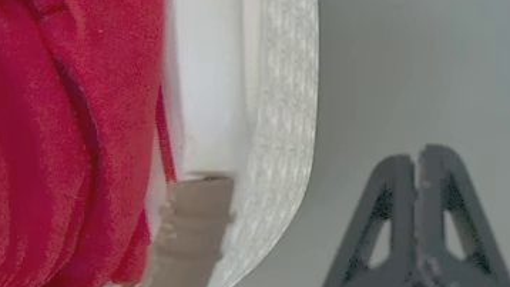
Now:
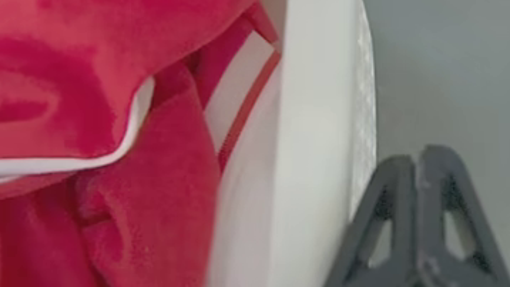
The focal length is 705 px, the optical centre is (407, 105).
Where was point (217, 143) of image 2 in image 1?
out of view
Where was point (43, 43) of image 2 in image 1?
out of view
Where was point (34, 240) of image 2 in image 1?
out of view
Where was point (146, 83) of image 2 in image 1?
out of view
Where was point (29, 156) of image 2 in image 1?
out of view
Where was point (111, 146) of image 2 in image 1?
out of view
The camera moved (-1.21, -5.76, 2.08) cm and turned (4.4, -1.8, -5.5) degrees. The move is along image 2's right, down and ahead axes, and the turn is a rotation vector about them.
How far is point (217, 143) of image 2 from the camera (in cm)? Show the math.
Same point in image 1: out of view, so can't triangulate
Depth by eye ≈ 23.2 cm
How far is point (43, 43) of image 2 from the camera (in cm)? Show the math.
Same point in image 1: out of view, so can't triangulate
Depth by eye ≈ 19.1 cm
